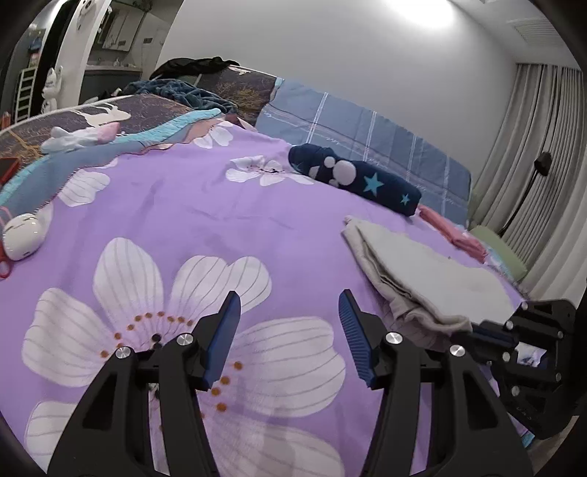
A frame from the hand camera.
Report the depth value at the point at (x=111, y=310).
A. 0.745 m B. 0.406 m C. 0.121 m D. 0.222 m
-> C
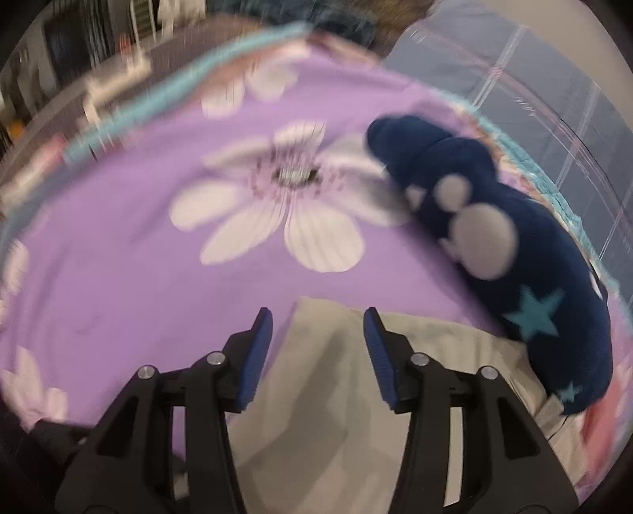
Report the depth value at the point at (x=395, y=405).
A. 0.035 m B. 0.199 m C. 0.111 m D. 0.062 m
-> D
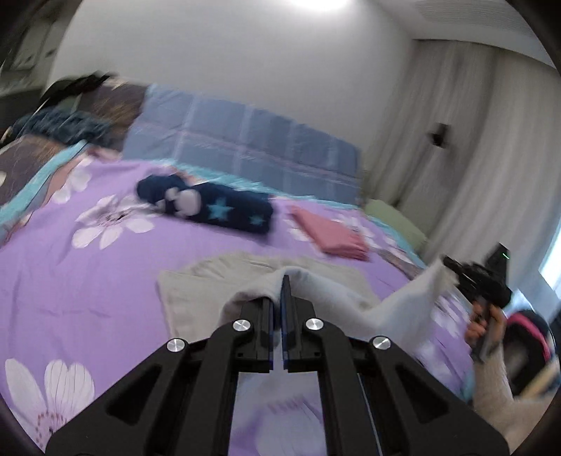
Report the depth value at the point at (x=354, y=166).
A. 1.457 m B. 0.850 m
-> A
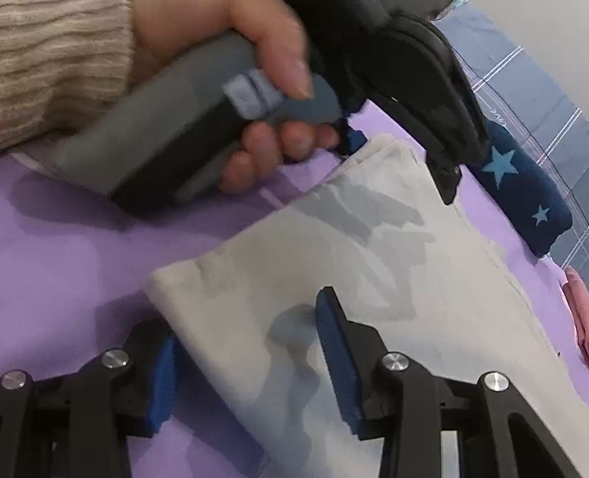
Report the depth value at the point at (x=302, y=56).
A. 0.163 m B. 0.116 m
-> B
